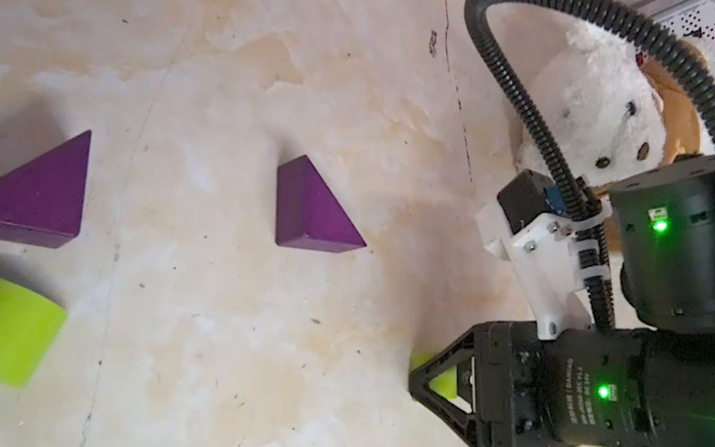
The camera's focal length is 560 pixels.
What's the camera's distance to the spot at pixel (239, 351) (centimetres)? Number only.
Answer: 29
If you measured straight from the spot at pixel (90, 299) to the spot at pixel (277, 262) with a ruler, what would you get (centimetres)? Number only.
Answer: 9
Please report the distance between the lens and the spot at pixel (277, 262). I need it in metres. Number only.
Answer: 0.32
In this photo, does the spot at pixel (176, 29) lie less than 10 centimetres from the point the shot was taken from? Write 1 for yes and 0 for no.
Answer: 0
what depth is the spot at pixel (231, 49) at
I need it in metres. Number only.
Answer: 0.32
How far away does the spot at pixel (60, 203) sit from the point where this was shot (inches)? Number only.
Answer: 9
